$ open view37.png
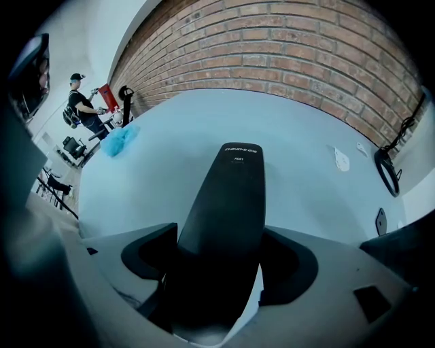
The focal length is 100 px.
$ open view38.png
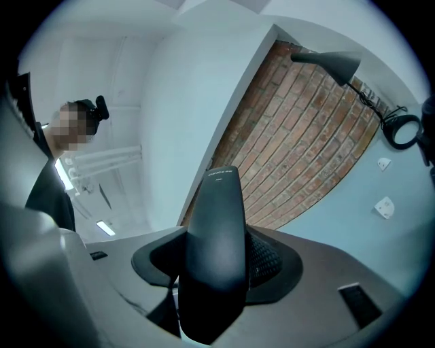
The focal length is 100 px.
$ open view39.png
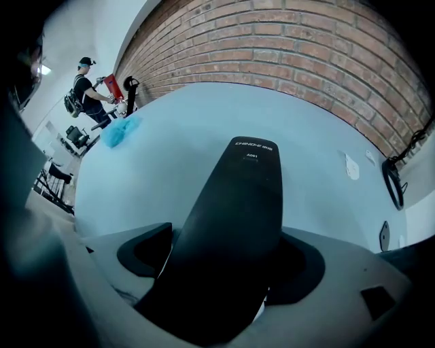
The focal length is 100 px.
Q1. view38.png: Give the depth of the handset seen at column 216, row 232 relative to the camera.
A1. 94 mm

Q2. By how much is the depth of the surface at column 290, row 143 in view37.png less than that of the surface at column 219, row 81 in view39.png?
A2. 283 mm

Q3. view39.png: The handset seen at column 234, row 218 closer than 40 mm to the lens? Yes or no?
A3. No

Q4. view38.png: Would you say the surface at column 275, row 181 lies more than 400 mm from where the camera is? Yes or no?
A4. Yes

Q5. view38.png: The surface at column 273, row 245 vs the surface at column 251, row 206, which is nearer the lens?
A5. The surface at column 273, row 245

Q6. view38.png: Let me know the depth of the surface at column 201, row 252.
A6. 82 mm

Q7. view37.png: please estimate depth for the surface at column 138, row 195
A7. 152 mm

